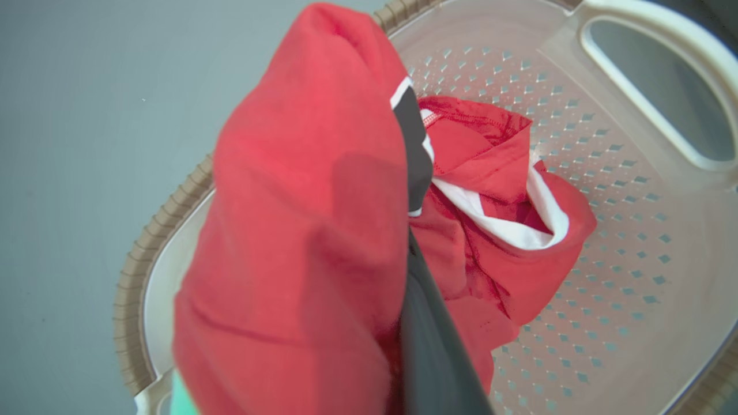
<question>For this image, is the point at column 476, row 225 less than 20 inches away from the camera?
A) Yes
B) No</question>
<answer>A)</answer>
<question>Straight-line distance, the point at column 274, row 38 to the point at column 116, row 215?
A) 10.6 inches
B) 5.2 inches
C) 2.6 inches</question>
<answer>A)</answer>
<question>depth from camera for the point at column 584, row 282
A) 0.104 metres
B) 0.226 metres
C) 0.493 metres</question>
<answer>B)</answer>
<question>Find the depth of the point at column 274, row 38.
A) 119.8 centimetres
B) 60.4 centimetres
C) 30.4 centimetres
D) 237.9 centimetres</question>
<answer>C)</answer>
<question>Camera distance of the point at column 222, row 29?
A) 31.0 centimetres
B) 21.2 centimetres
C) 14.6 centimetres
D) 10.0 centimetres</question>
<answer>A)</answer>
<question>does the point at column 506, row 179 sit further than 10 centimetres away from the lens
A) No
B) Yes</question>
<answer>B)</answer>
